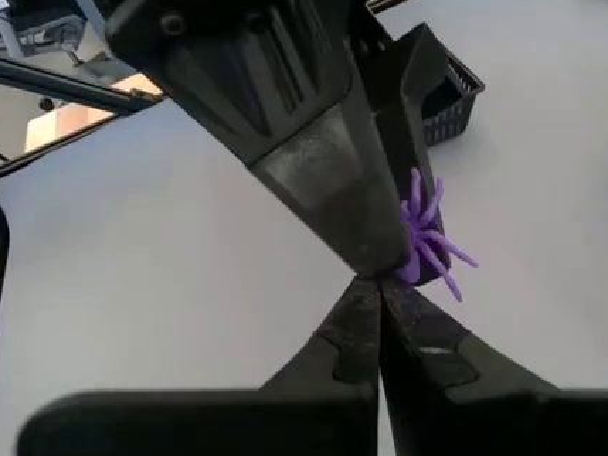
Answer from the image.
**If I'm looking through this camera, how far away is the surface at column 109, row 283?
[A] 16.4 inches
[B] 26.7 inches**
[A]

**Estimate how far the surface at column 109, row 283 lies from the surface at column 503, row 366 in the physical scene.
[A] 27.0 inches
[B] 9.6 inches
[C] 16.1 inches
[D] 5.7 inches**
[C]

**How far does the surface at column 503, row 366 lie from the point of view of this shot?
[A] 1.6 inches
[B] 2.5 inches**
[B]

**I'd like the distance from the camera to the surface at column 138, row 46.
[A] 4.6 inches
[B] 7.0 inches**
[A]

